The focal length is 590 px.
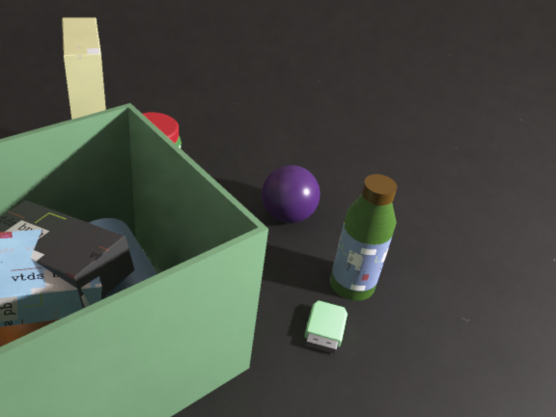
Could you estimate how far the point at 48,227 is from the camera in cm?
44.8

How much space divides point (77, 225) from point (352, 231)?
0.816 ft

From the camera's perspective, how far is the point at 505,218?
74.0cm

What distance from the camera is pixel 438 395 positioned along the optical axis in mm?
531

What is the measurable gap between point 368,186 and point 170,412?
0.258m

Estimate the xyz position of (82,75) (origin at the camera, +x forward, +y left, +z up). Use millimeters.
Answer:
(566, 190, 129)

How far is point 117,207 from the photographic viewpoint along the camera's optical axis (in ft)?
1.915

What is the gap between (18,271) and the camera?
1.331 feet

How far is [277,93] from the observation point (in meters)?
0.919

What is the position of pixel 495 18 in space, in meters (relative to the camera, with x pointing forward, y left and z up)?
(1.275, -0.471, 0.410)

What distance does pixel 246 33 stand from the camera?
1.078 m

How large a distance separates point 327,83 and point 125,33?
368mm

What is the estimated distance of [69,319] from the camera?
341mm

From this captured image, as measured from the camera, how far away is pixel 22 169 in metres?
0.489

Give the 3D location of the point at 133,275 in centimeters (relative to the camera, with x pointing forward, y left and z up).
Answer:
(46.5, 11.5, -5.3)

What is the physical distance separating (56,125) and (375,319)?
35.2 centimetres
